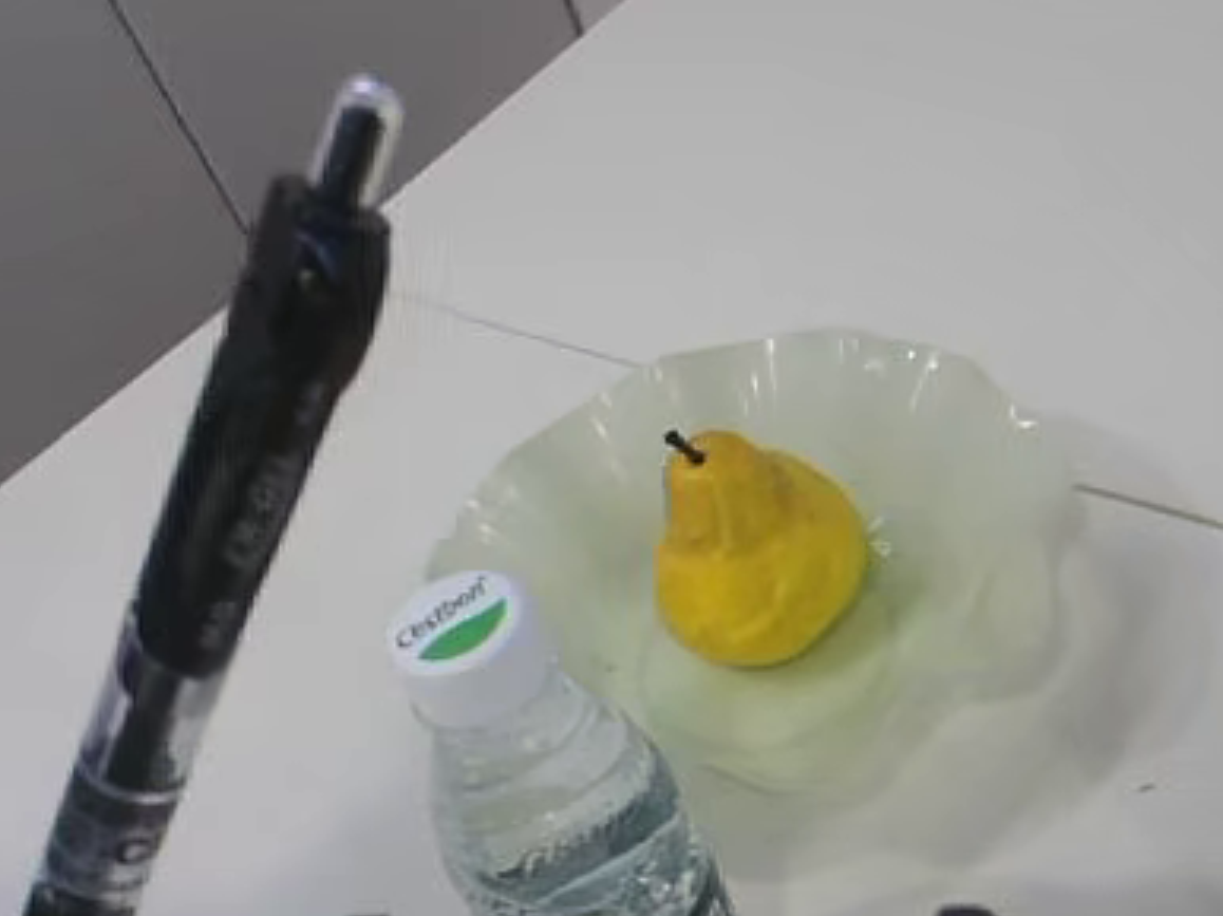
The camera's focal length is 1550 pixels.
**Question:** Suppose a robot labels objects in order along a horizontal pass, and the bottle @ <571, 847> gets a later label than the yellow pear. Did it start at the right or left?
(1) right
(2) left
**Answer:** (1) right

**Question:** If the yellow pear is towed to the left on screen, is it being pulled toward the bottle @ <571, 847>?
(1) no
(2) yes
**Answer:** (2) yes

**Question:** Does a band rising from the image's bottom edge touch the yellow pear before it touches the bottle @ <571, 847>?
(1) yes
(2) no
**Answer:** (2) no

